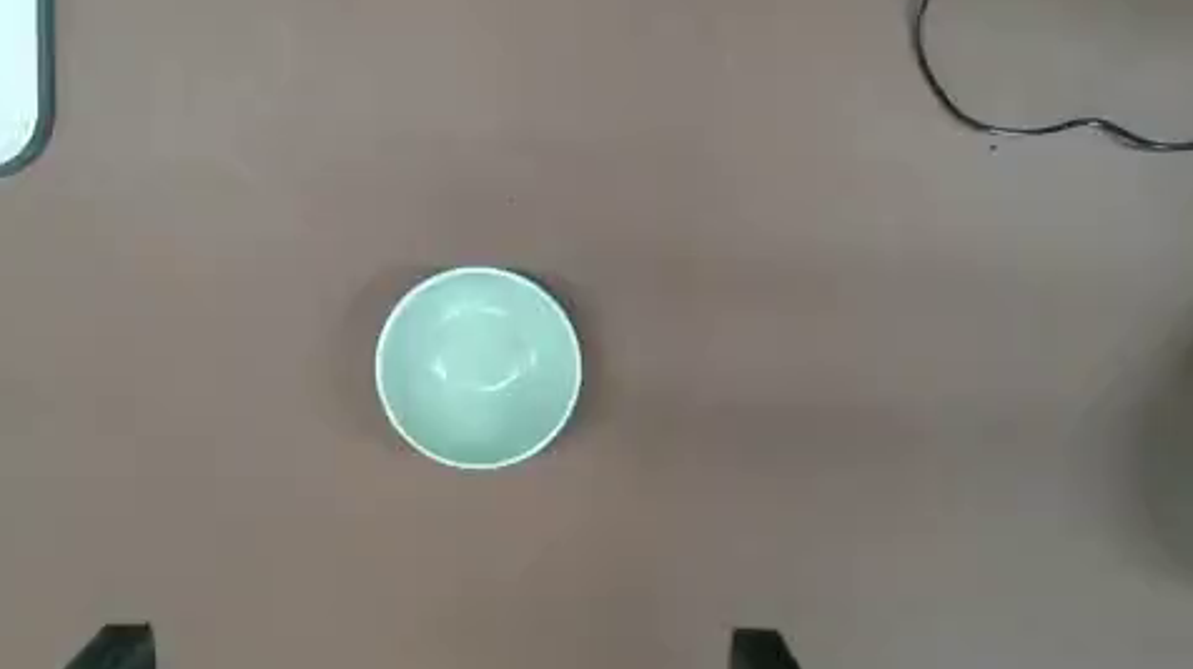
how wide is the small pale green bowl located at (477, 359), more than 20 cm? no
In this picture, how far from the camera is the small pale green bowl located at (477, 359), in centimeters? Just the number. 60.7
